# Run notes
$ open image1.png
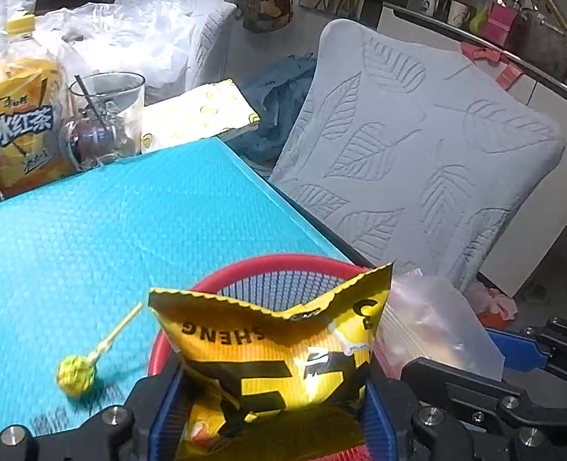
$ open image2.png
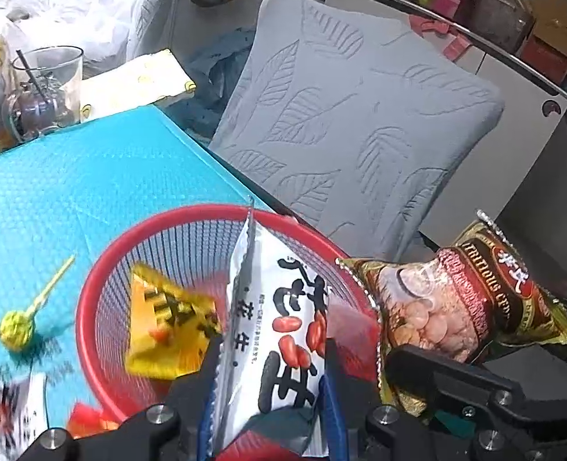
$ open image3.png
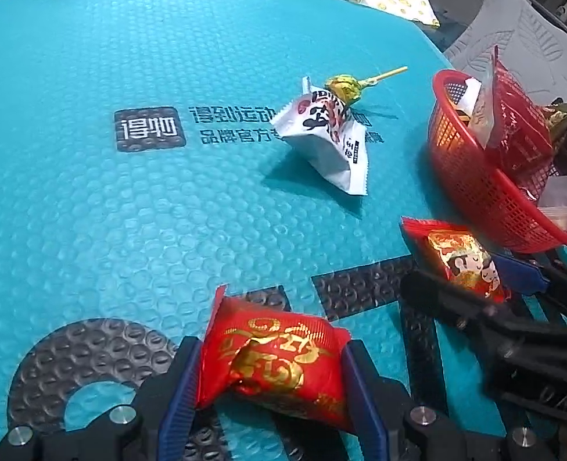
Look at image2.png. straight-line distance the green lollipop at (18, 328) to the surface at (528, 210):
2671 millimeters
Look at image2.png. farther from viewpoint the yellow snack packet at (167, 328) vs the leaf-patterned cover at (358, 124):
the leaf-patterned cover
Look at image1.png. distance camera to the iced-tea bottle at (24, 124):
267 millimeters
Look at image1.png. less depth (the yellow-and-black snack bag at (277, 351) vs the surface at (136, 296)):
the yellow-and-black snack bag at (277, 351)
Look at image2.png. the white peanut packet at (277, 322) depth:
99 millimeters
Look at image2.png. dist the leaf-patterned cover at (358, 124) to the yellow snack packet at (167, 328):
465 millimeters
